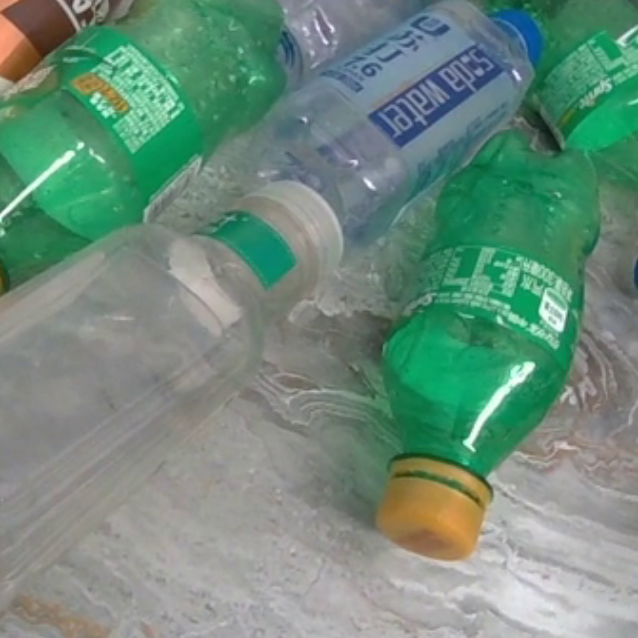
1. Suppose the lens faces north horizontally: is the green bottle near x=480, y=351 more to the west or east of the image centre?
east
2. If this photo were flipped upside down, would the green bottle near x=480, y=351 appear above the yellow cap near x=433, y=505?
no
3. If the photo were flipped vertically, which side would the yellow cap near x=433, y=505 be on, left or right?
right
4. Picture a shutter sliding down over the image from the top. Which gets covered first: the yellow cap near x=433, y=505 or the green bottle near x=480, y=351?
the green bottle
